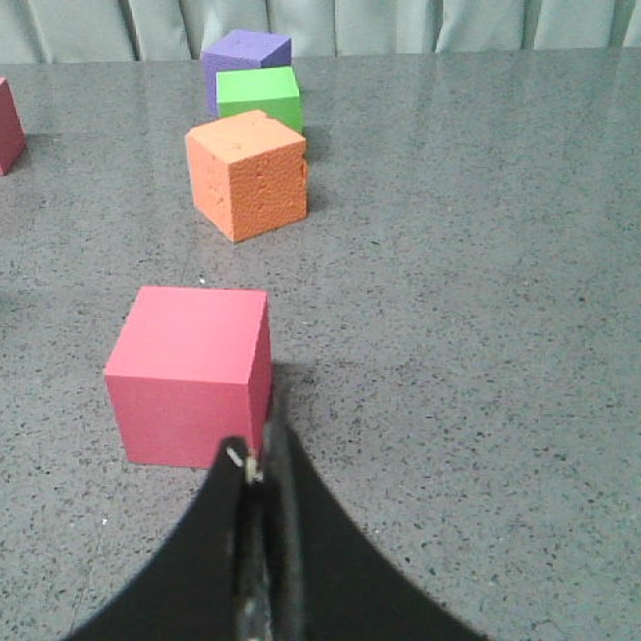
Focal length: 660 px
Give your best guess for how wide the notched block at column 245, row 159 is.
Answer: Around 8.3 centimeters
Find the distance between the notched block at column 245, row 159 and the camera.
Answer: Around 41.4 centimeters
